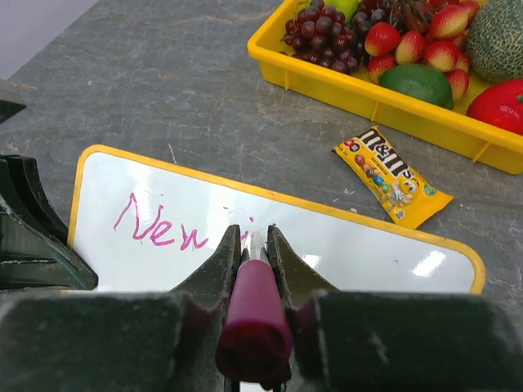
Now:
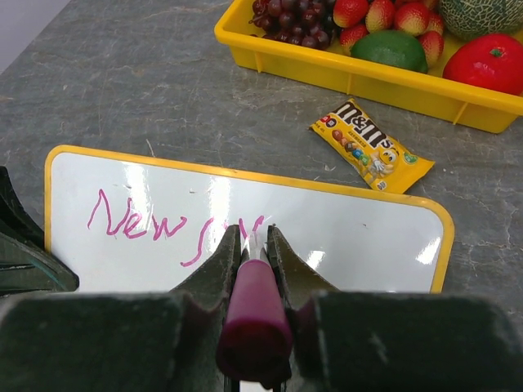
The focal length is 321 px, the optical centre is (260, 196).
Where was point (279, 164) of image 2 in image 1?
[299, 182]
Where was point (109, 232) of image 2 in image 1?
[135, 236]
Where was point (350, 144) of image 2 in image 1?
[372, 171]
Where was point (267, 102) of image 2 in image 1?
[291, 120]
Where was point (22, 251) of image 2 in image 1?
[46, 245]
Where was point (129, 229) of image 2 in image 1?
[157, 235]
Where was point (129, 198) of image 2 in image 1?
[160, 206]
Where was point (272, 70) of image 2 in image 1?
[299, 89]
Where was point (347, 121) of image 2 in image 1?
[371, 147]
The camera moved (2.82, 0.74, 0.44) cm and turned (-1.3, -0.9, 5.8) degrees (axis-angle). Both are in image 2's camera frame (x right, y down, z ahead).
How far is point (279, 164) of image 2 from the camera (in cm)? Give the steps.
In image 1: (299, 182)
Lens distortion: small
With the camera's turn undone = (299, 182) rotated by (1.3, 0.9, -5.8) degrees = (302, 171)
Disparity in x = 302 - 279 = 23 px
Pixels from centre = 302 - 260 = 42 px
Depth = (focal length · move right - pixels from centre · move ahead) / disparity = (321 · 2.82 - 42 · 0.44) / 23 = (905.22 - 18.48) / 23 = 886.74 / 23 = 38.6 cm
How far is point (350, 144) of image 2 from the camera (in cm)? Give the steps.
In image 1: (372, 171)
Lens distortion: small
With the camera's turn undone = (372, 171) rotated by (1.3, 0.9, -5.8) degrees = (374, 152)
Disparity in x = 374 - 350 = 24 px
Pixels from centre = 374 - 260 = 114 px
Depth = (focal length · move right - pixels from centre · move ahead) / disparity = (321 · 2.82 - 114 · 0.44) / 24 = (905.22 - 50.16) / 24 = 855.06 / 24 = 35.6 cm
